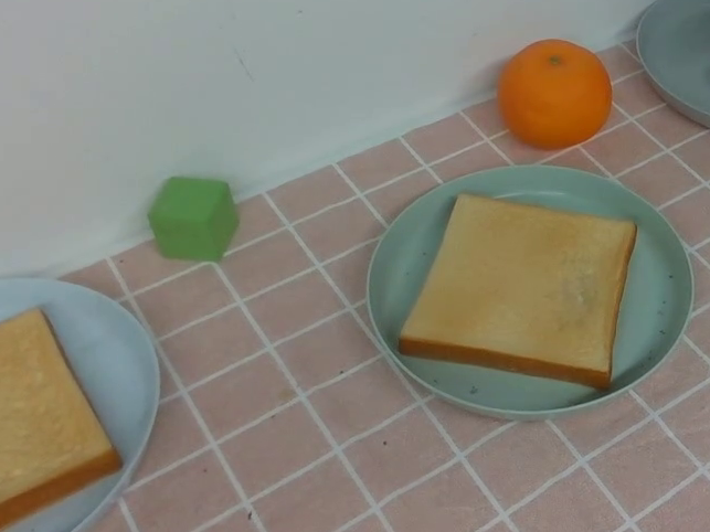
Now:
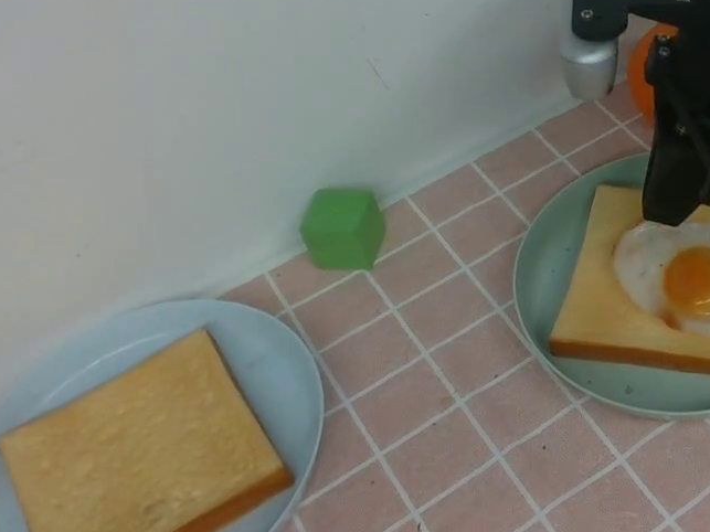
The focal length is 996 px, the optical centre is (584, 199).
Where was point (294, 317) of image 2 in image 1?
[134, 304]
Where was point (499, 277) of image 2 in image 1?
[353, 277]
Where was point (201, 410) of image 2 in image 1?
[27, 389]
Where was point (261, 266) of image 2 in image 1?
[103, 251]
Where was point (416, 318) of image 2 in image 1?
[263, 312]
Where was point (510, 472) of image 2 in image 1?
[348, 466]
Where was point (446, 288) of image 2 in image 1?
[297, 284]
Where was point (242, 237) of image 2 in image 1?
[87, 219]
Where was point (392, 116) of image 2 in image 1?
[257, 109]
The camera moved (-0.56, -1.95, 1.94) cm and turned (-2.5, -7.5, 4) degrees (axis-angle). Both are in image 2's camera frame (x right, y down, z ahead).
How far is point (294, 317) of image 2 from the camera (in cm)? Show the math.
Same point in image 1: (134, 304)
Lens distortion: small
Without the rotation = (134, 304) rotated by (2.5, 7.5, -4) degrees = (291, 281)
Shift in y = 281 − 317 = -36 px
Pixels from centre = 281 − 199 = 82 px
Depth = (focal length × move down − pixels from centre × move ahead) / shift = (996 × (-1.95) − 82 × 1.94) / (-36) = (-1942.2 − 159.08) / (-36) = -2101.28 / (-36) = 58.4 cm
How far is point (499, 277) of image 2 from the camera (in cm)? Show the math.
Same point in image 1: (353, 277)
Lens distortion: small
Without the rotation = (353, 277) rotated by (2.5, 7.5, -4) degrees = (492, 243)
Shift in y = 243 − 277 = -34 px
Pixels from centre = 243 − 199 = 44 px
Depth = (focal length × move down − pixels from centre × move ahead) / shift = (996 × (-1.95) − 44 × 1.94) / (-34) = (-1942.2 − 85.36) / (-34) = -2027.56 / (-34) = 59.6 cm
